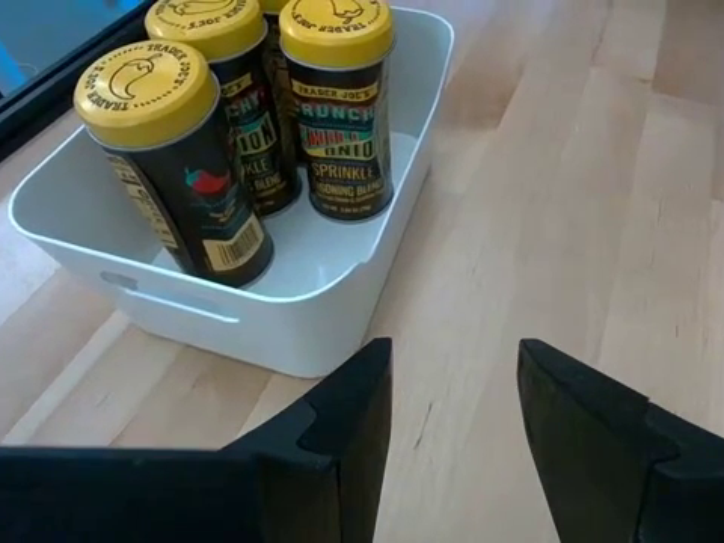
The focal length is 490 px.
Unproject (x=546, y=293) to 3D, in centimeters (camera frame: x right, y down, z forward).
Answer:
(9.8, 1.1, 25.1)

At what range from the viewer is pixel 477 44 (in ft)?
1.287

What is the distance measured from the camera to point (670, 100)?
1.113 feet

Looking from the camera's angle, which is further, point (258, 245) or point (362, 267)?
point (258, 245)

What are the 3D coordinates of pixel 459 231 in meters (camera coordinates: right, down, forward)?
(0.056, -0.023, 0.278)

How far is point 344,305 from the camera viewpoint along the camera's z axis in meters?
0.187

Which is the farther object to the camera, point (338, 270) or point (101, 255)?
point (338, 270)

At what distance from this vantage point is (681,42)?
0.382 metres

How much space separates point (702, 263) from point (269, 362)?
0.236 m

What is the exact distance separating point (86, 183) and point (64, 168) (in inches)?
0.49

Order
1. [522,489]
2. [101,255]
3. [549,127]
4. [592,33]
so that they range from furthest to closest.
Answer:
[592,33] → [549,127] → [522,489] → [101,255]

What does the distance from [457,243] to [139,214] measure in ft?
0.556

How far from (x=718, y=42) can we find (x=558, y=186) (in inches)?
9.20

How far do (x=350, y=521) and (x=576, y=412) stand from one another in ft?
0.121

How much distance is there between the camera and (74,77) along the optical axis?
367 millimetres

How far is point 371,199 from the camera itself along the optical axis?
270 mm

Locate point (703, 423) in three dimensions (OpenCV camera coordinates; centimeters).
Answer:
(15.3, 6.8, 20.6)

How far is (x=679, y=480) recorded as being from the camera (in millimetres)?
49

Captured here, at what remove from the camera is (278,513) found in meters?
0.041

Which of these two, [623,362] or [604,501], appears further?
[623,362]

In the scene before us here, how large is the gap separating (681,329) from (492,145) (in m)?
0.160

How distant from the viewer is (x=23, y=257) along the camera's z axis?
0.937 feet

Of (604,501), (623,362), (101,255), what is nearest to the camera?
(604,501)
